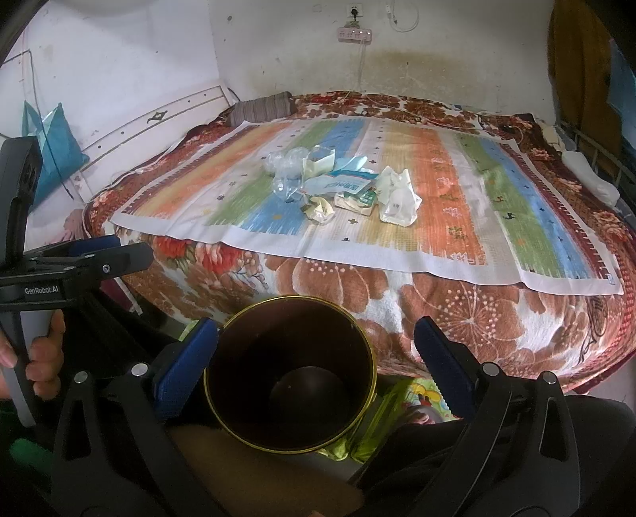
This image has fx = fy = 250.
Depth estimate for pixel x=200, y=72, please. Use m. Number only.
1.154
What's the camera depth reading for pixel x=461, y=113? Use m. Number only.
0.902
Next, the distance between pixel x=292, y=90 and pixel x=440, y=236. Use m. Number only.
1.375
